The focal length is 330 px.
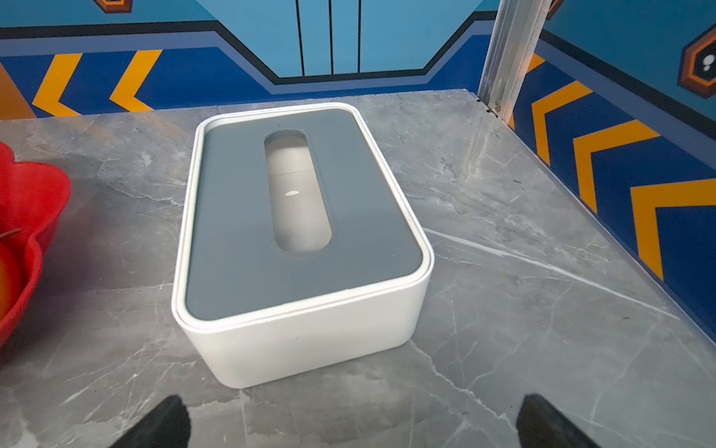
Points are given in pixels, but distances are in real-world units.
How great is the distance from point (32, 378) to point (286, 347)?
0.476 ft

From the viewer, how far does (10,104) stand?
0.38 metres

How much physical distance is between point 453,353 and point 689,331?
6.04 inches

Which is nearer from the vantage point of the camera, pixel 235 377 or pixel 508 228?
pixel 235 377

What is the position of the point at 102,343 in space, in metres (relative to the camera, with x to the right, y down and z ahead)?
(-0.150, 0.065, 0.191)

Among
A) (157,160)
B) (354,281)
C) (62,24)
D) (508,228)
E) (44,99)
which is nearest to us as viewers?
(354,281)

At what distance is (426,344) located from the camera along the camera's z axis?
7.70 inches

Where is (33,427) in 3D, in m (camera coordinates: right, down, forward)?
(-0.161, 0.095, 0.161)

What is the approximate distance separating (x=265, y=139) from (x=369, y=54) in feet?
0.82

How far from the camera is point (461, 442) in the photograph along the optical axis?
162 mm

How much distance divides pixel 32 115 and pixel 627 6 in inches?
25.37

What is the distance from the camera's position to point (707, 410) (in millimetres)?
174

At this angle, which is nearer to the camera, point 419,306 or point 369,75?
point 419,306

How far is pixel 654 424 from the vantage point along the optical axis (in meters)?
0.17

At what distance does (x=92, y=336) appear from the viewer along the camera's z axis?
193 millimetres

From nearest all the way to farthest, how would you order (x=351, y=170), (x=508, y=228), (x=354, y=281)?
(x=354, y=281) → (x=351, y=170) → (x=508, y=228)

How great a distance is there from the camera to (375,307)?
0.509 ft

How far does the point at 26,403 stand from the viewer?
0.552ft

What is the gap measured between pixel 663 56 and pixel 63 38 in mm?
577

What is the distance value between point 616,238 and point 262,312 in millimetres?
355

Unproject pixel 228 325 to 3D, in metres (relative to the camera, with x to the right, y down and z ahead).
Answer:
(-0.055, 0.040, 0.137)

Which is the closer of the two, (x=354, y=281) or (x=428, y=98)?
(x=354, y=281)

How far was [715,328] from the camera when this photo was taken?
9.93 inches
